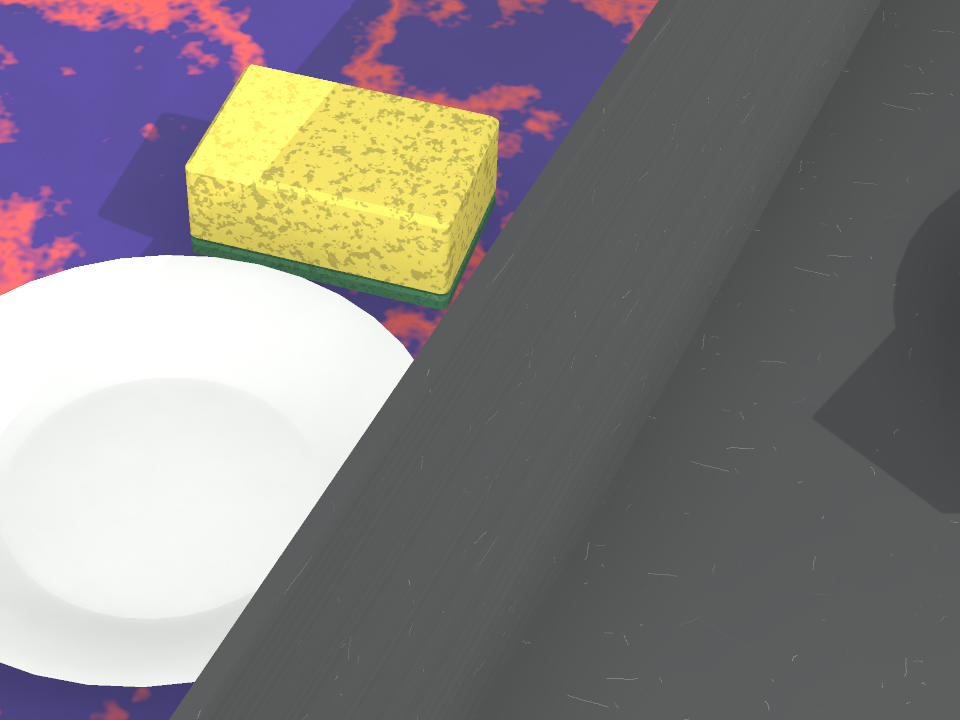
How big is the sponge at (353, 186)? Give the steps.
True span ≈ 9.9 cm
Endpoints: (195, 150), (488, 218)
Span in the image = √((488 - 195)² + (218 - 150)²) = 301 px
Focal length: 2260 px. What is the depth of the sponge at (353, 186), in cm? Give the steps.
Depth = focal length × true span / span in the image = 2260 × 9.9 / 301 = 74.3 cm
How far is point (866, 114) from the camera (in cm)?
79.5
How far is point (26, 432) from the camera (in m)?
0.674
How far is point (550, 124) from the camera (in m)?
0.790
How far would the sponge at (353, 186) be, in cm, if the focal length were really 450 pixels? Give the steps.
Depth = focal length × true span / span in the image = 450 × 9.9 / 301 = 14.8 cm
